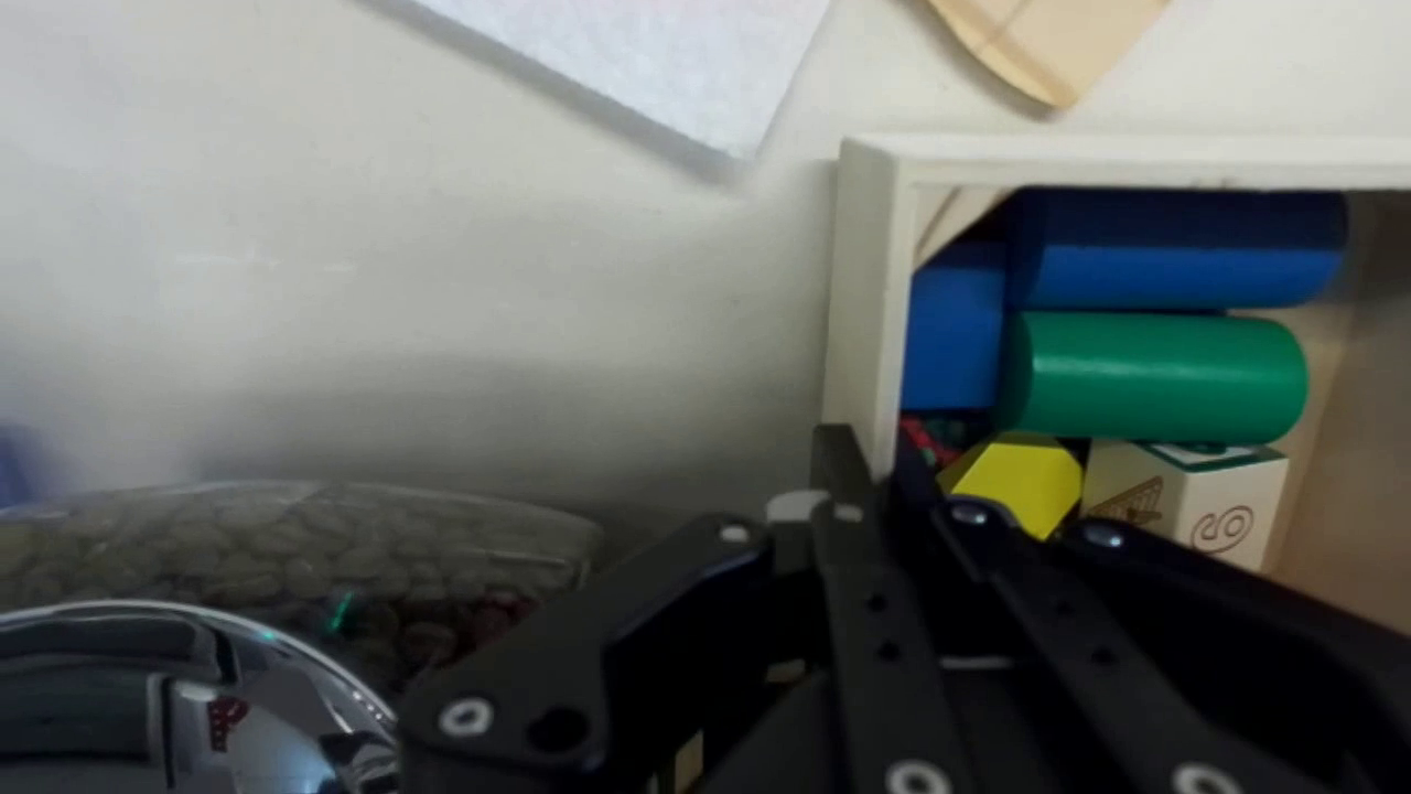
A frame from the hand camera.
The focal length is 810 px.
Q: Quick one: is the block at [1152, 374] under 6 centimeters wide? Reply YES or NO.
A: YES.
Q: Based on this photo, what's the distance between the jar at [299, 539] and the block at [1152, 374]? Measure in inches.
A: 6.9
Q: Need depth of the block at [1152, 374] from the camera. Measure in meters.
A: 0.167
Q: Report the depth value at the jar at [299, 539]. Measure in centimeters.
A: 15.8
